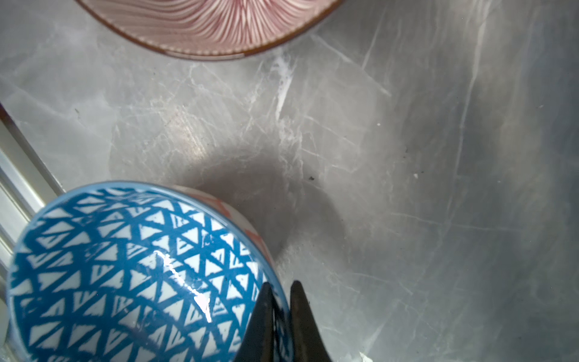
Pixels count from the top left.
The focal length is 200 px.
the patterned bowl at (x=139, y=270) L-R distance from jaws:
9 centimeters to the left
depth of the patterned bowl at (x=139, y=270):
12 centimeters
